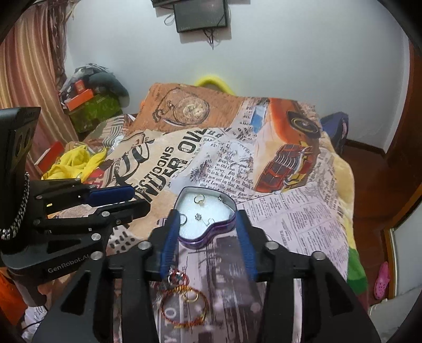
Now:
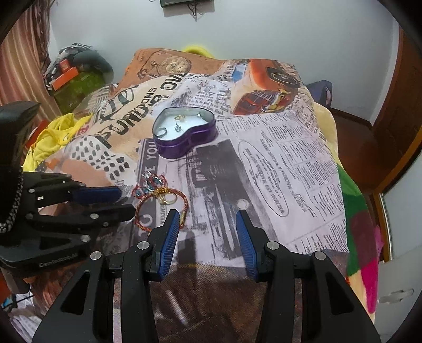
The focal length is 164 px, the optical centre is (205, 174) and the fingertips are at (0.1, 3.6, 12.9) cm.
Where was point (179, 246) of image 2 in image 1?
[199, 336]
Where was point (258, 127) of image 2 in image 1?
[279, 213]
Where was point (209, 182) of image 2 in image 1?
[228, 285]
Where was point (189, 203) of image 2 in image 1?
[209, 304]
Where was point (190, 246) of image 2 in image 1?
[208, 336]
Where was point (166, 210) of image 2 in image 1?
[188, 307]
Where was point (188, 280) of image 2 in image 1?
out of view
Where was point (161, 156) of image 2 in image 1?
[181, 244]
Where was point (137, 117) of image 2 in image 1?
[154, 189]
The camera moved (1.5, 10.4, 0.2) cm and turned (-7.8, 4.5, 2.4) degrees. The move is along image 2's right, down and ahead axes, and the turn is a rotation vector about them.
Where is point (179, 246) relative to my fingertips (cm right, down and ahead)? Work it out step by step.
Match in image 1: (199, 336)
Lens distortion: too large to triangulate
Depth ≈ 13.9 cm
Right of the camera ≈ -2.4 cm
Down from the camera ≈ 6.7 cm
Offset = (right, down, depth) − fingertips = (-2.4, 6.7, 13.9) − (0.1, 3.6, 12.9) = (-2.5, 3.1, 1.0) cm
Between the fingers? no
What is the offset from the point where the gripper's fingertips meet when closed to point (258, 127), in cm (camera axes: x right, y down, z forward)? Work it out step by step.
Match in image 1: (279, 213)
Lens distortion: too large to triangulate
Depth ≈ 25.9 cm
Right of the camera ≈ 8.9 cm
Down from the camera ≈ -8.0 cm
Offset = (right, down, depth) − fingertips = (8.9, -8.0, 25.9) − (0.1, 3.6, 12.9) = (8.8, -11.6, 13.0) cm
Between the fingers? no
